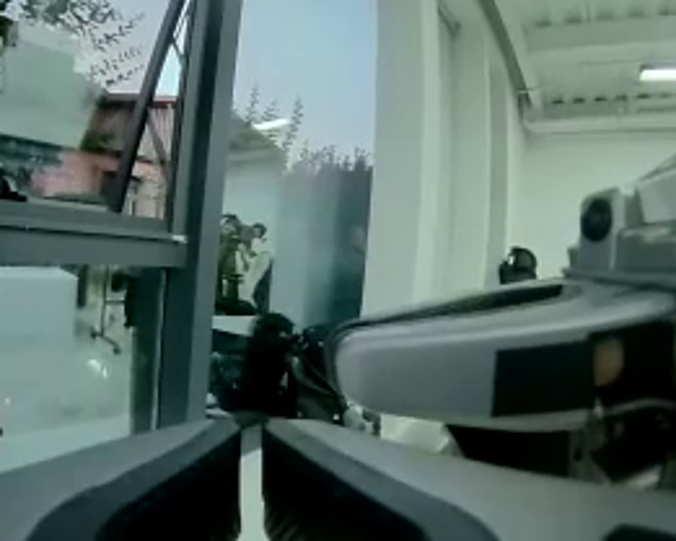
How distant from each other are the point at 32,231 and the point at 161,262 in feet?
1.019

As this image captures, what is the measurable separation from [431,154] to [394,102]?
0.252 meters

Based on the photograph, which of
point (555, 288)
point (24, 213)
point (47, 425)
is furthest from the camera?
point (47, 425)

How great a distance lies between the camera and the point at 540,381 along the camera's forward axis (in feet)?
0.335

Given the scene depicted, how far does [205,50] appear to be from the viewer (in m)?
0.844

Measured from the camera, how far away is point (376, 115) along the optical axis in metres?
1.528

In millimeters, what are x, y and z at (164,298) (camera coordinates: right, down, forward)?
(-433, 80, 924)

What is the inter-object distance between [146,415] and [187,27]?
1055mm

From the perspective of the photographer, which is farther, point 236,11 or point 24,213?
point 236,11

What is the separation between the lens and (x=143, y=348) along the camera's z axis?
37.28 inches

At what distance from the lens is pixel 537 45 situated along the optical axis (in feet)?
8.849

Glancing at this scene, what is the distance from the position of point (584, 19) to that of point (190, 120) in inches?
126.38

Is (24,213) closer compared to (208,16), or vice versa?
(24,213)

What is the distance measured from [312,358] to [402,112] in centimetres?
99.1

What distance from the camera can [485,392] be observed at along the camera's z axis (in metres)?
0.106

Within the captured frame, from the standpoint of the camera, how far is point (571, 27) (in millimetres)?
2574

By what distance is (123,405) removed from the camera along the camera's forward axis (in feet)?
3.167

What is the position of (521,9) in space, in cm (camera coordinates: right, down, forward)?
(141.8, -181.9, 244.4)

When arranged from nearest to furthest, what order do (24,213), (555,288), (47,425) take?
(555,288) < (24,213) < (47,425)

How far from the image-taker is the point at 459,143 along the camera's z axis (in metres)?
2.355

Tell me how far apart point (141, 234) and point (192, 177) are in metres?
0.192

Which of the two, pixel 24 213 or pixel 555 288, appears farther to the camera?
pixel 24 213

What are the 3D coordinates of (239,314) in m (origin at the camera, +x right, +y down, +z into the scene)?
(-0.336, 0.158, 1.331)
